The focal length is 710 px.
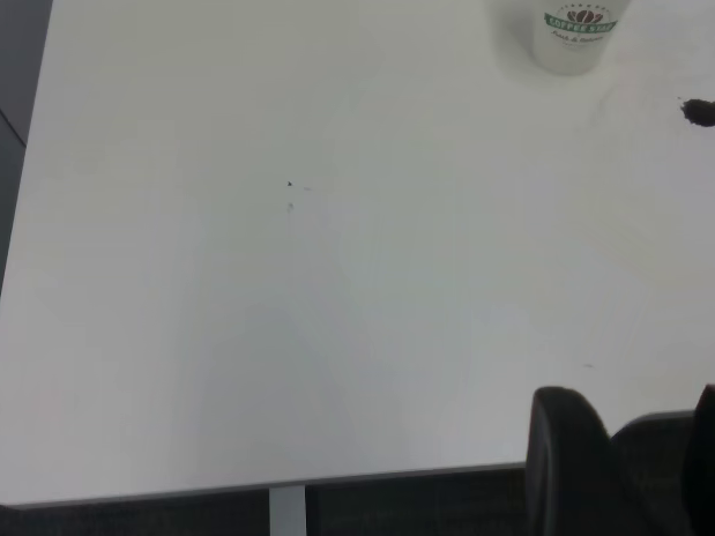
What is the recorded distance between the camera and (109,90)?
61.8 centimetres

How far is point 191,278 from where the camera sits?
52.9cm

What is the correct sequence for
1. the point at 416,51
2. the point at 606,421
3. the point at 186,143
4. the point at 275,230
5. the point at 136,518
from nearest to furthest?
1. the point at 606,421
2. the point at 275,230
3. the point at 186,143
4. the point at 416,51
5. the point at 136,518

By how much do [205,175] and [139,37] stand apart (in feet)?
0.55

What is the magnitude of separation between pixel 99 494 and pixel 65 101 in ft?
1.11

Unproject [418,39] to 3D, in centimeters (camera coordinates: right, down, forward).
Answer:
(5.5, -20.4, 63.6)

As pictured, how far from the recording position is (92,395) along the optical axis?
489mm

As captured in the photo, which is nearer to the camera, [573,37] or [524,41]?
[573,37]

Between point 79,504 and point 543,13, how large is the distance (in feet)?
1.63

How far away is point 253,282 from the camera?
0.53 metres

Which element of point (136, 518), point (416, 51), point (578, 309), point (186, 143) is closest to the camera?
point (578, 309)

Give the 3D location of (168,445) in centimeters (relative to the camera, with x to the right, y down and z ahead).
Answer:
(-12.5, 11.8, 47.1)

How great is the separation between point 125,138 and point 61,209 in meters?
0.08

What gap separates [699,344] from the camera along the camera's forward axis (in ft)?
1.62

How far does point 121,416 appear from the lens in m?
0.48

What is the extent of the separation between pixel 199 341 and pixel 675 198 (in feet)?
1.24

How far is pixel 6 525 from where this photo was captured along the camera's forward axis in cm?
124.6

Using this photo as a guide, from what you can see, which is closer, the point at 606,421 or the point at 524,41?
the point at 606,421

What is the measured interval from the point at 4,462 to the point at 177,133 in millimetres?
282

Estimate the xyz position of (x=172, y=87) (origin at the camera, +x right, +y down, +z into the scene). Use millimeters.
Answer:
(-159, -156, 618)

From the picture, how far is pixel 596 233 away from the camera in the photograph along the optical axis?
0.54m

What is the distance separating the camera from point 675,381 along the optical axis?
48.1 centimetres

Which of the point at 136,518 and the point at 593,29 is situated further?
the point at 136,518
